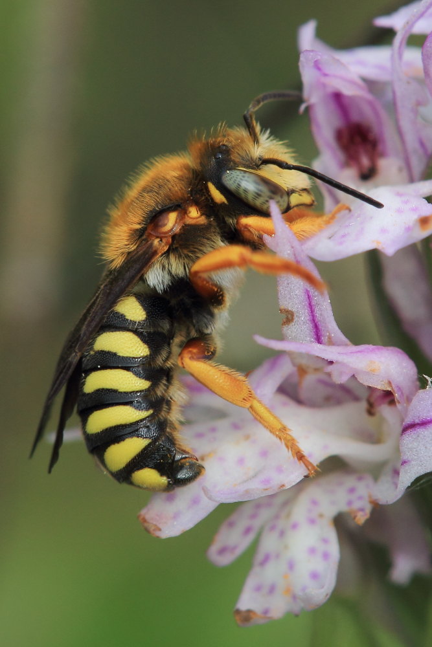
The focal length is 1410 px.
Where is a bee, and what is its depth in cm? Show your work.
Position in the image: (177, 298)
Opposite edges: (103, 466), (271, 94)
Size in pixels = √((271 − 103)² + (466 − 94)²) = 408 px
True size ≈ 1.1 cm
Depth = focal length × true size / size in pixels = 1410 × 1.1 / 408 = 3.8 cm
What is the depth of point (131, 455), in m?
0.038
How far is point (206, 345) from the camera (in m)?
0.040
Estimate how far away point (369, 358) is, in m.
0.036
